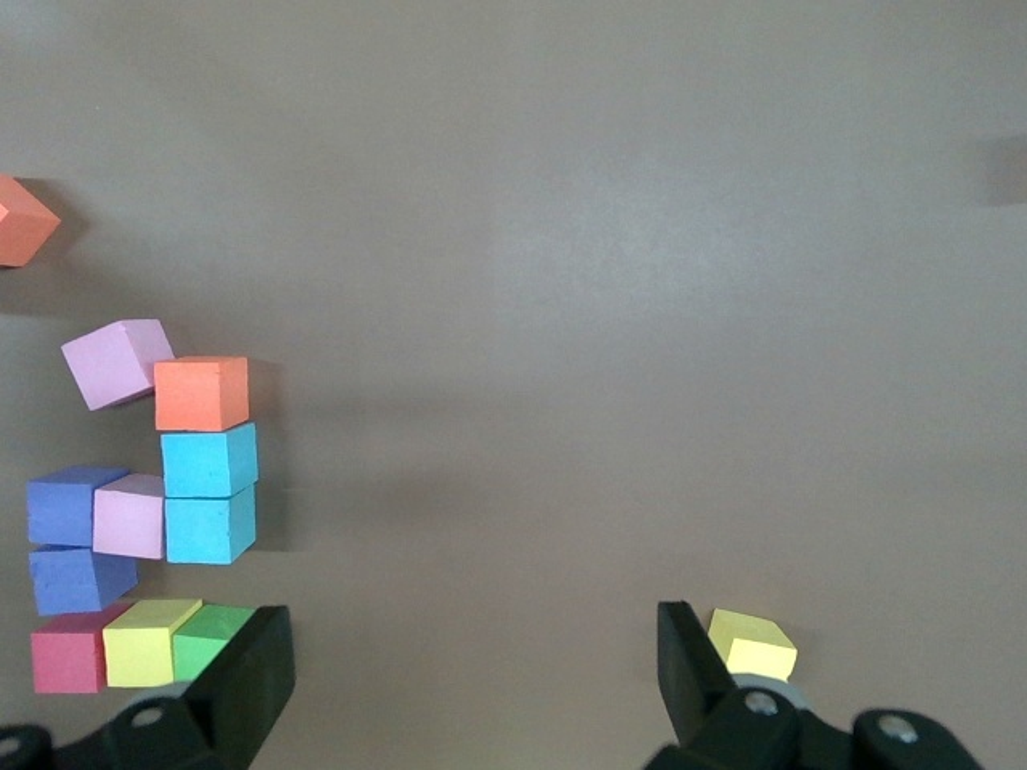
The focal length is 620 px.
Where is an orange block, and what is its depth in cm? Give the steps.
Position in the image: (201, 392)
Edge pixels: (202, 356), (202, 430)
Size in the image = 430 - 356 = 74 px
Real size ≈ 6.6 cm
Distance from the camera = focal length · real size / size in the image = 620 · 6.6 / 74 = 55.3 cm
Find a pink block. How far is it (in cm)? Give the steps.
Position in the image: (113, 360)
Edge pixels: (106, 325), (136, 396)
Size in the image = √((136 - 106)² + (396 - 325)²) = 77 px
Real size ≈ 6.6 cm
Distance from the camera = focal length · real size / size in the image = 620 · 6.6 / 77 = 53.1 cm
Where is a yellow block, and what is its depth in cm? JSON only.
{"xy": [750, 642], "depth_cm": 57.5}
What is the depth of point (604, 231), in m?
0.586
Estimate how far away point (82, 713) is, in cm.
65.4
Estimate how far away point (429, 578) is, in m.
0.630
